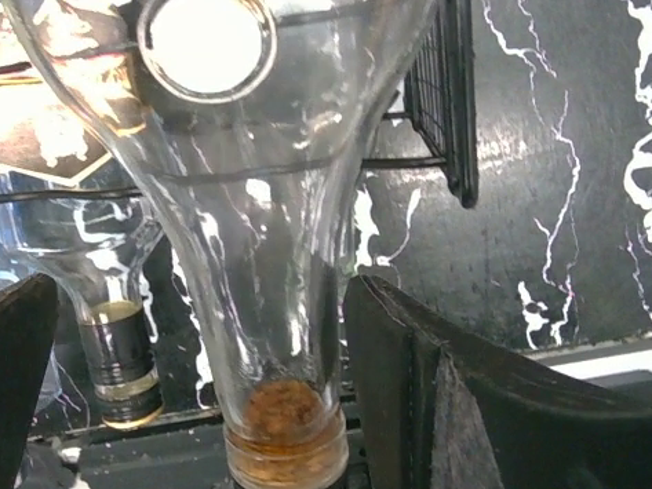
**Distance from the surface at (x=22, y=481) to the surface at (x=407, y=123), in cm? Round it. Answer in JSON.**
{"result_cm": 32}

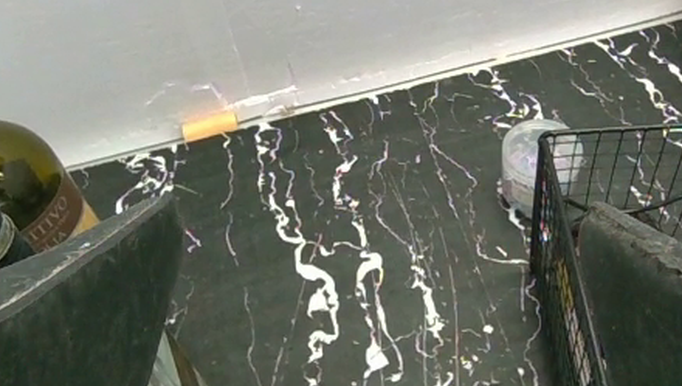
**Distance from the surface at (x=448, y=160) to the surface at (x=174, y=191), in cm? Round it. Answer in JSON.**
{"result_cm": 24}

